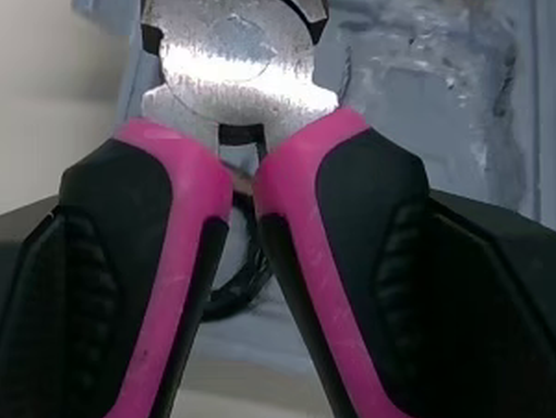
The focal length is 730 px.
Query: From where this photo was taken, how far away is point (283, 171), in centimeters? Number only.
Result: 9.1
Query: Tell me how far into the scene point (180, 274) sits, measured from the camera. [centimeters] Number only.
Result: 8.6
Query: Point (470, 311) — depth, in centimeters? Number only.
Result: 7.5
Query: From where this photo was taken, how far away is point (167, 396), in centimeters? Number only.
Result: 8.2
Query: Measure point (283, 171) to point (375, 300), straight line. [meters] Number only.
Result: 0.020
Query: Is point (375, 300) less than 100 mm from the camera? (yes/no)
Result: yes
